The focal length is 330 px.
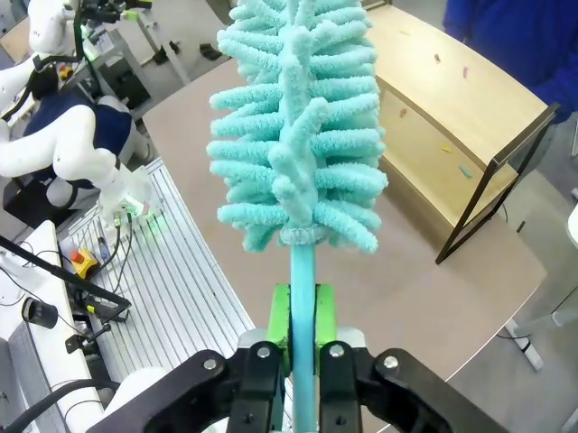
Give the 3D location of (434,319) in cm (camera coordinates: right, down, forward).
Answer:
(29.7, 19.7, 59.6)

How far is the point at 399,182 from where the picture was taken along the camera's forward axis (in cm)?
74.6

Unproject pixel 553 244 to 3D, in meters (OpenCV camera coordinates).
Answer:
(1.432, 0.116, 1.346)

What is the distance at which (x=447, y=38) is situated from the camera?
0.467 m

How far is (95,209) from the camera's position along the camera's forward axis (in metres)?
1.097

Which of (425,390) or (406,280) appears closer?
(425,390)

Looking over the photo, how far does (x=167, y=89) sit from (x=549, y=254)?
114.71 inches

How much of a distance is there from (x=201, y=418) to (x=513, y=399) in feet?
5.404

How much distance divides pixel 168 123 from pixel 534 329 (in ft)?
5.505

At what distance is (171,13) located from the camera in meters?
3.100

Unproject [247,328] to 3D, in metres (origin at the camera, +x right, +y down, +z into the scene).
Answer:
(-0.105, 0.271, 0.799)

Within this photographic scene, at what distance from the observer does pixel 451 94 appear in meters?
0.407

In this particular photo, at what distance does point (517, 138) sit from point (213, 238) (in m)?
0.668

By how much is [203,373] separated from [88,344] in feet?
3.101

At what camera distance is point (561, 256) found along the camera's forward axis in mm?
1305

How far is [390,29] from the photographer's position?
1.638 ft

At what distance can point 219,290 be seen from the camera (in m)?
0.866

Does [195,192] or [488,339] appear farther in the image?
[195,192]

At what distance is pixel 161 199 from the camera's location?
105.3cm

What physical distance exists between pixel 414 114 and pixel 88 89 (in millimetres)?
2632

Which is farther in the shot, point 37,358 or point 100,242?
point 100,242

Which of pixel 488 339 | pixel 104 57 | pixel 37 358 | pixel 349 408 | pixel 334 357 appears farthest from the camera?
pixel 104 57

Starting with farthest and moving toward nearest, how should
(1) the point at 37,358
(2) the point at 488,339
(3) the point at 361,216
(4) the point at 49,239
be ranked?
(4) the point at 49,239
(1) the point at 37,358
(2) the point at 488,339
(3) the point at 361,216
